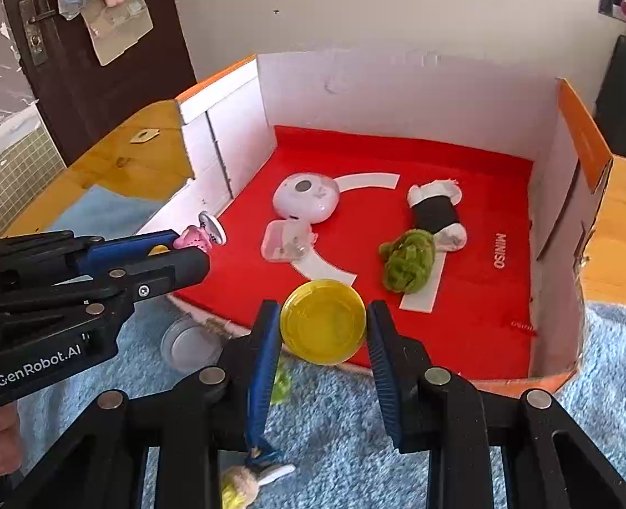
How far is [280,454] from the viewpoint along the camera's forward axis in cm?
16.2

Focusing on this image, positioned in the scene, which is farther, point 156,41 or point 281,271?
point 156,41

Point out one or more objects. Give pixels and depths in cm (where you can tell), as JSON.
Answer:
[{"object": "red floor", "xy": [480, 290], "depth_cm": 20.4}, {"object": "clear case", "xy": [284, 242]}, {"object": "small yellow-haired doll", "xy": [241, 490], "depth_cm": 13.6}, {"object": "yellow round lid", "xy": [322, 328], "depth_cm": 12.1}]

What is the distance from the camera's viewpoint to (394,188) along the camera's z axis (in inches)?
11.35

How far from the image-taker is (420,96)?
10.10 inches

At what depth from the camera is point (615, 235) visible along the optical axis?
21.8 cm

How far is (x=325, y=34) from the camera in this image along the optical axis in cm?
113.5

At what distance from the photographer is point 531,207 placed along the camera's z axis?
24.2cm

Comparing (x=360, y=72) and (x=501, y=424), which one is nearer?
(x=501, y=424)

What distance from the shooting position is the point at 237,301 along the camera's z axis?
0.226 meters

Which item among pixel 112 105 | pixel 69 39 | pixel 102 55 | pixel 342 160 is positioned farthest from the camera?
pixel 112 105

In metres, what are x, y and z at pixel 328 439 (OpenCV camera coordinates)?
(0.008, 0.100, 0.165)

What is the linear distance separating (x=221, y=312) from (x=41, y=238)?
0.408 ft

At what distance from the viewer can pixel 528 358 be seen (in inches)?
6.23

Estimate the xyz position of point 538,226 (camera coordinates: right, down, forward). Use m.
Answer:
(0.174, -0.018, 0.223)

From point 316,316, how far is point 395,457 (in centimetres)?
9.7

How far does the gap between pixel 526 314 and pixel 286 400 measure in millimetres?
155

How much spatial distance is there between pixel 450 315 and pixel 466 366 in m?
0.037
